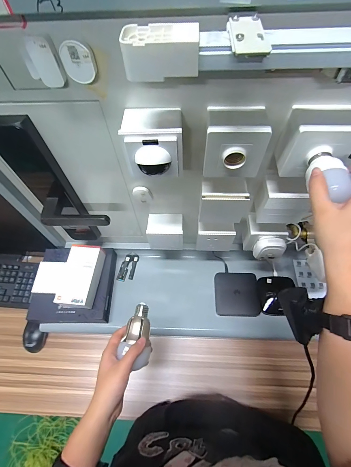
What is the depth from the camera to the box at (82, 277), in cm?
62.3
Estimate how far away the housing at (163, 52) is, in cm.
24.9
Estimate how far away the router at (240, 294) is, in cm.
64.3
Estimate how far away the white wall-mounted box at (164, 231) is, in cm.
59.2
